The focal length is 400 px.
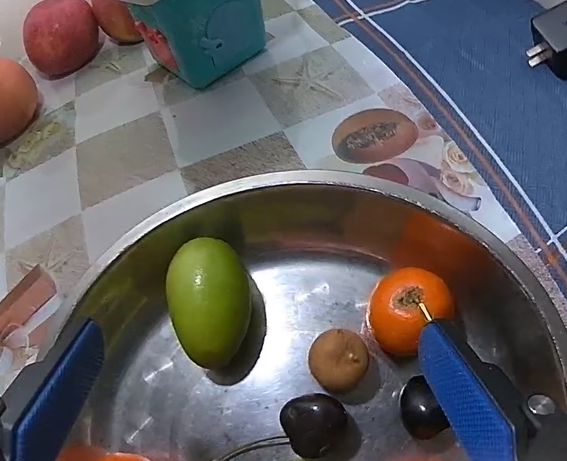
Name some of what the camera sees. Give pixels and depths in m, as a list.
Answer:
- steel bowl (326, 187): 0.174 m

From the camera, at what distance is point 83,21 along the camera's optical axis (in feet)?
0.899

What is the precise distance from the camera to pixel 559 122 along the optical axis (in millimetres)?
215

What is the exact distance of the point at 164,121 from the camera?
0.250m

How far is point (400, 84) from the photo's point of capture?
0.238 m

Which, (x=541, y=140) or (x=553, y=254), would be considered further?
(x=541, y=140)

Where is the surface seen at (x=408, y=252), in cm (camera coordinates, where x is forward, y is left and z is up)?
(17.4, -5.7, -1.0)

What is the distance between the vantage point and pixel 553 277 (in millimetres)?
170

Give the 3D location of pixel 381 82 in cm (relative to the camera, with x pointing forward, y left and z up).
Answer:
(24.3, -6.6, 9.7)

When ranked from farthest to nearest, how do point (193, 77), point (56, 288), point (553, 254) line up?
point (193, 77) → point (56, 288) → point (553, 254)

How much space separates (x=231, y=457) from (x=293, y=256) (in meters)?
0.099

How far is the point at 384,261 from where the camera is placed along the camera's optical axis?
181 millimetres

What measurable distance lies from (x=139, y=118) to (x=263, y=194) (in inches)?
5.26

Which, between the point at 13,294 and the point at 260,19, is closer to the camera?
the point at 13,294

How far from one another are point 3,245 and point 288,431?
0.709ft

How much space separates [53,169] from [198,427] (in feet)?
0.651

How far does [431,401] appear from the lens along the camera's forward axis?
13.6cm

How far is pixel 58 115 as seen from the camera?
0.271 m
